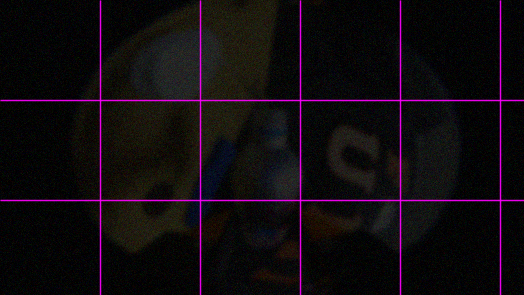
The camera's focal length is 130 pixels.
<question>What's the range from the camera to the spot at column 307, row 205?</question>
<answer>41.6 centimeters</answer>
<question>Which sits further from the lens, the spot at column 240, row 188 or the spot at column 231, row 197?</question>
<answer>The spot at column 231, row 197</answer>
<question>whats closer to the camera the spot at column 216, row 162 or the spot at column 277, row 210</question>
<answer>The spot at column 277, row 210</answer>
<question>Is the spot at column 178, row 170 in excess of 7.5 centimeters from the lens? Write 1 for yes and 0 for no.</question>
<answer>1</answer>
